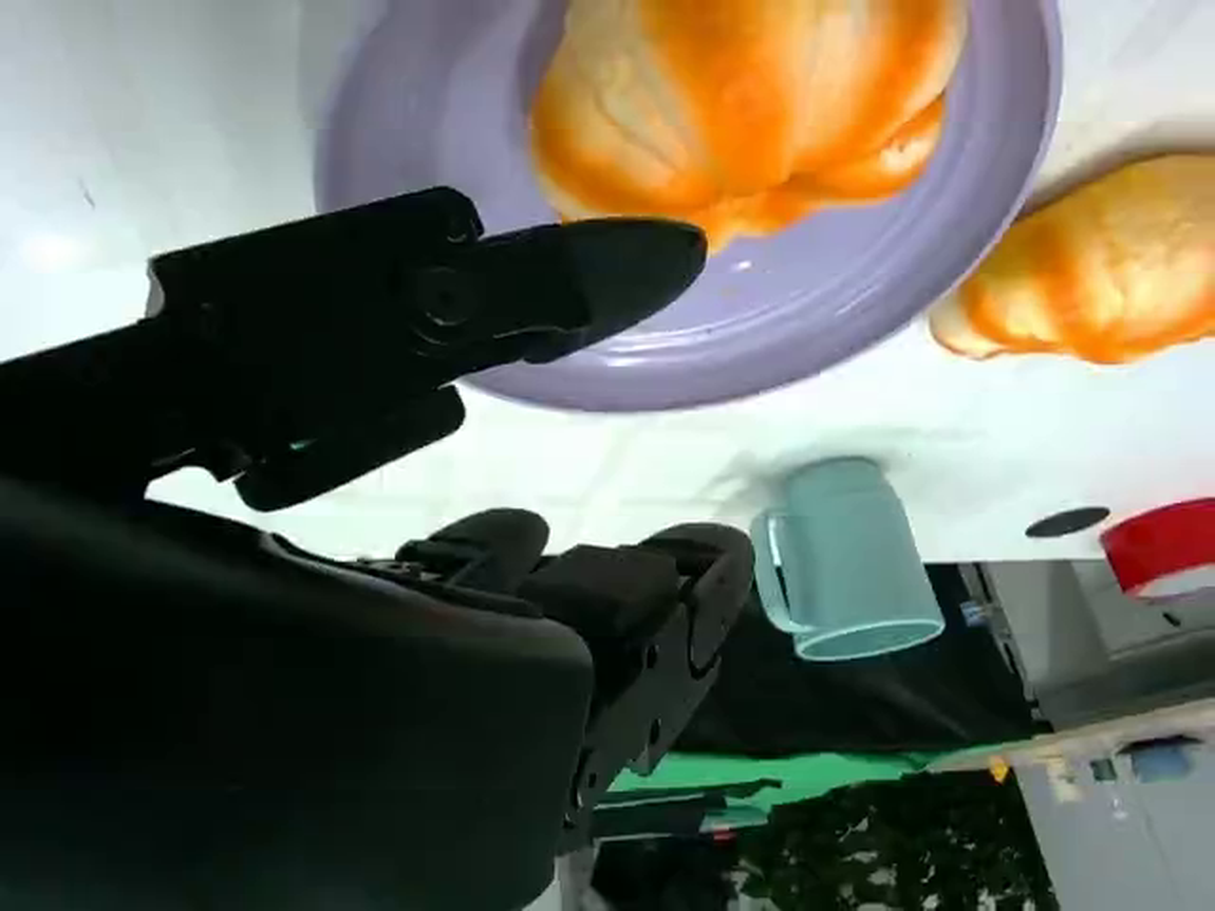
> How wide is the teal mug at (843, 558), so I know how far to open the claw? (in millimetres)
Approx. 88 millimetres.
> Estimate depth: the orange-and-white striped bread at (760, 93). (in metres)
Approx. 0.142 metres.
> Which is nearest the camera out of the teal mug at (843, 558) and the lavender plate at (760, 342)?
The lavender plate.
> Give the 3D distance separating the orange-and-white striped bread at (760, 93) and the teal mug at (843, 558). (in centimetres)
Approx. 28.0 centimetres.
